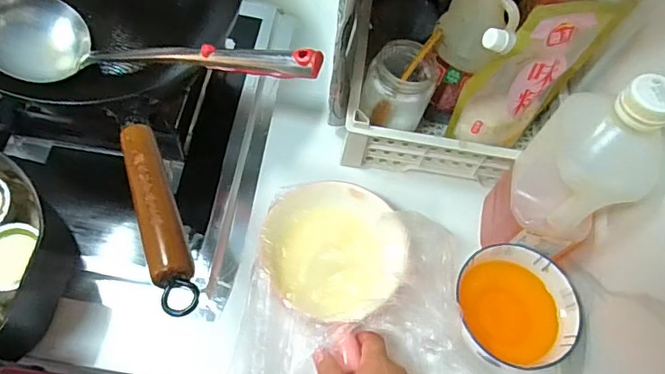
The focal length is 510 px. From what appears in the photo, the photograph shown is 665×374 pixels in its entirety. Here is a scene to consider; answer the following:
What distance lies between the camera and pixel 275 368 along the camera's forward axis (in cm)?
46.1

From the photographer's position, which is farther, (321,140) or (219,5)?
(321,140)

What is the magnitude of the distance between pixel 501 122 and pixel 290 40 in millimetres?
324

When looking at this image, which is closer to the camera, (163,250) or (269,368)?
(163,250)

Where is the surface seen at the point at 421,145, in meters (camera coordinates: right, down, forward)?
(0.104, -0.048, 0.598)

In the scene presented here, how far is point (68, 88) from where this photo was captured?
549 mm

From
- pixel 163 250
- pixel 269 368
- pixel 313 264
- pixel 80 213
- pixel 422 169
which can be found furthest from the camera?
pixel 422 169

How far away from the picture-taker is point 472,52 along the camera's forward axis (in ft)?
1.775

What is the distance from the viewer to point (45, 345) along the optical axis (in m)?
0.494

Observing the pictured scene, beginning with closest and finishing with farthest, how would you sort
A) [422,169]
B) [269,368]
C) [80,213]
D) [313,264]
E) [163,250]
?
[163,250] → [269,368] → [313,264] → [80,213] → [422,169]

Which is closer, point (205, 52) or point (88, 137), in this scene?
point (205, 52)

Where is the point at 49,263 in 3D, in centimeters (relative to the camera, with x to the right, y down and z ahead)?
(-27.6, 7.5, 49.5)

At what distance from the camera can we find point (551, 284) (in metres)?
0.538

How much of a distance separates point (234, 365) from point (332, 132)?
32.8 cm

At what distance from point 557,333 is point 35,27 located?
64.4cm

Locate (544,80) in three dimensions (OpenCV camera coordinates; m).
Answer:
(0.222, -0.112, 0.538)

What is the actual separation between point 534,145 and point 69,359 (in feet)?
1.653

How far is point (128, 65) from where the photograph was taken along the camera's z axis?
0.579m

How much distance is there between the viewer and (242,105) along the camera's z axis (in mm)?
655

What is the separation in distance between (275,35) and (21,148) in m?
0.359

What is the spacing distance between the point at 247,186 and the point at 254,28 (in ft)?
0.829

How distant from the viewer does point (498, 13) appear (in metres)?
0.526

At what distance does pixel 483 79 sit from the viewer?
0.532 metres
